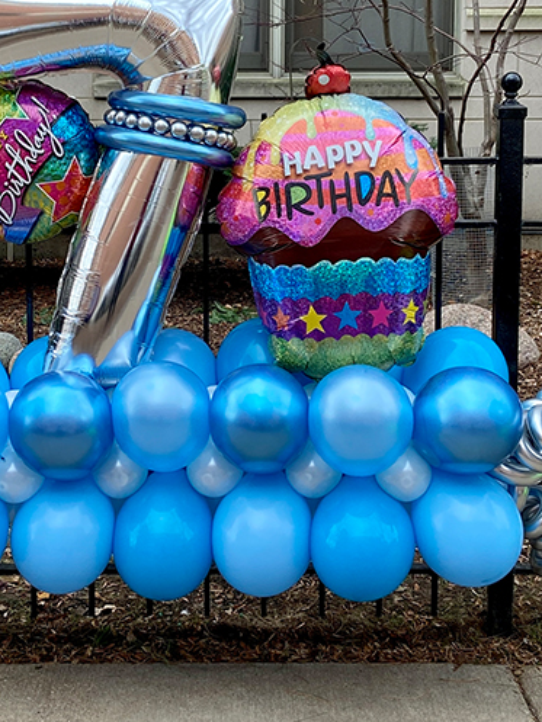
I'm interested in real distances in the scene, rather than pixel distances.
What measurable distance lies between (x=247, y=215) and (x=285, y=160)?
0.16 m

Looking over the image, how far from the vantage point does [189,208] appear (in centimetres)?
294

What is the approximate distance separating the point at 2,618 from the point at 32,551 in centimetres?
104

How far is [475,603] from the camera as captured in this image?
3.87m

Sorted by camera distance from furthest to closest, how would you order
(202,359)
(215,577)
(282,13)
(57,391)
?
1. (282,13)
2. (215,577)
3. (202,359)
4. (57,391)

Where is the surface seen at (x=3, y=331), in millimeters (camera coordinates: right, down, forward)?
(-1528, -165, 6451)

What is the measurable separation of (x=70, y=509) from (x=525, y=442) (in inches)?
45.1

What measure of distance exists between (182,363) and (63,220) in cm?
52

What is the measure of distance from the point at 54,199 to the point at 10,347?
3.37 metres

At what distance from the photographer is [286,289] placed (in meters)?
2.87

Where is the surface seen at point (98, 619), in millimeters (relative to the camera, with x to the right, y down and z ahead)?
(-560, 835, 3720)

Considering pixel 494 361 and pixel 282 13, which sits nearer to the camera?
pixel 494 361

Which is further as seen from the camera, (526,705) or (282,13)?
(282,13)

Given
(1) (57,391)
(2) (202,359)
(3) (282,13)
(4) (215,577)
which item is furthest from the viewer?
(3) (282,13)

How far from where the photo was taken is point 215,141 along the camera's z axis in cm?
287

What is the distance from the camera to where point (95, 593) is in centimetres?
387

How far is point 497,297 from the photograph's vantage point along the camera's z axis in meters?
3.36

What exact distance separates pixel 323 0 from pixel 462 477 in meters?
6.19

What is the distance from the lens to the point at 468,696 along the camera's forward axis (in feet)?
10.8

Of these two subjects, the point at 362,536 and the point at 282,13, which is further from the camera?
the point at 282,13

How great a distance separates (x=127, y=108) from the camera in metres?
2.84

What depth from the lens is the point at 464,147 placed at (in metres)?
8.26

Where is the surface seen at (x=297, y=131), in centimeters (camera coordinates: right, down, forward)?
(6, -57, 279)
